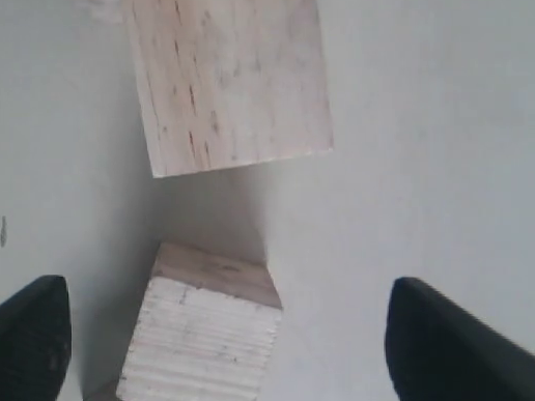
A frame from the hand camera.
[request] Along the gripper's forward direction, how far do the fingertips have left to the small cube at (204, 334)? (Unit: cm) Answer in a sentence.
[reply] The axial distance from the jaws to the small cube at (204, 334) is 5.0 centimeters.
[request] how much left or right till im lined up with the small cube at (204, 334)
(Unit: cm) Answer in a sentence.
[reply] I need to move sideways to line up with the small cube at (204, 334), and the move is 0.7 centimeters left.
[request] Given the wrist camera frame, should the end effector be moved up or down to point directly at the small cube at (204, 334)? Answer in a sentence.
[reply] Going by the hand-eye camera, the hand must shift toward the small cube at (204, 334) down.
